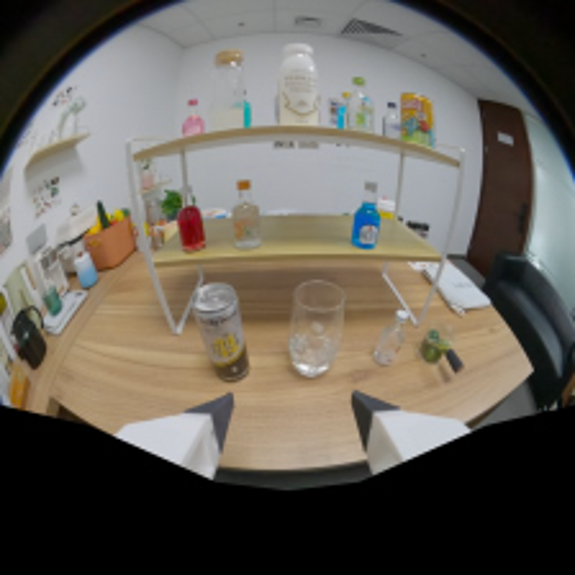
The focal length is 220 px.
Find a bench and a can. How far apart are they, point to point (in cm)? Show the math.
Bench: pixel (129, 373), depth ≈ 29.9 cm
Can: pixel (222, 332), depth ≈ 24.9 cm
Gap across the image ≈ 22.4 cm
Depth gap = 29.9 − 24.9 = 5.0 cm
Total distance = √(gap across the image² + depth gap²) = √(22.4² + 5.0²) = 23.0 cm
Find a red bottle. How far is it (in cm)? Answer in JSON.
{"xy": [191, 227], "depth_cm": 29.2}
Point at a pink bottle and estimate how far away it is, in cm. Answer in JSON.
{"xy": [193, 119], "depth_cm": 27.6}
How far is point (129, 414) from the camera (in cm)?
23.5
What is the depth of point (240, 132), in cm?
20.5
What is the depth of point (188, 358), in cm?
34.4
